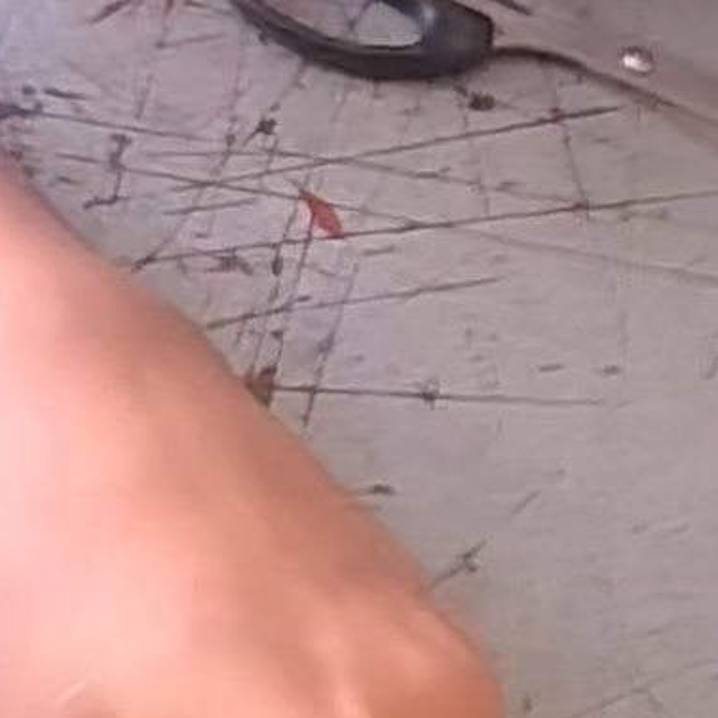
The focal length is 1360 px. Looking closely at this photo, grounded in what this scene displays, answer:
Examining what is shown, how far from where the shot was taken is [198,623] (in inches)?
7.02

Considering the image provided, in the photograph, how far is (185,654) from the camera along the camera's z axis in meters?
0.175

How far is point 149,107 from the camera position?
331 millimetres

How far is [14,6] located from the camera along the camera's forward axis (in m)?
0.343

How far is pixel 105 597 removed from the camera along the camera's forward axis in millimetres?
181

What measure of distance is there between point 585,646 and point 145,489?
132 mm

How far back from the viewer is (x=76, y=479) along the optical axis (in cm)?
19.2

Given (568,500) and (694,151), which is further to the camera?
(694,151)

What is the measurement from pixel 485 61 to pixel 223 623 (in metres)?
0.200

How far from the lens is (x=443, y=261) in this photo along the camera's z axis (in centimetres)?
32.1

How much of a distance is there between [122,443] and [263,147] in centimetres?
14.8

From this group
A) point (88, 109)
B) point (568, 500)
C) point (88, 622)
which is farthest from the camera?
point (88, 109)

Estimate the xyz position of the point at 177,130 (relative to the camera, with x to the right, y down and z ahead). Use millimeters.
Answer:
(-44, -55, 330)

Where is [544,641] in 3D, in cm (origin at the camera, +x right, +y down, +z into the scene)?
(3.9, 6.0, 28.9)

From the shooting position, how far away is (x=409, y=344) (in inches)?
12.23

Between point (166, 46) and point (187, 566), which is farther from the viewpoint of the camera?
point (166, 46)

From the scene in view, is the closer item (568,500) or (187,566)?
(187,566)

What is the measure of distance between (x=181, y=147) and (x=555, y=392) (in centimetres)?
10.7

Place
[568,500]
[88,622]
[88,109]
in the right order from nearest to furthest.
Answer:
[88,622] < [568,500] < [88,109]

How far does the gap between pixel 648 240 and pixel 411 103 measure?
6.8 centimetres

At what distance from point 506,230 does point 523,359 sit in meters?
0.034

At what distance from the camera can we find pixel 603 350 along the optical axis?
1.034 feet

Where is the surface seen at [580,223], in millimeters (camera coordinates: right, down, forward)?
(54, -33, 328)
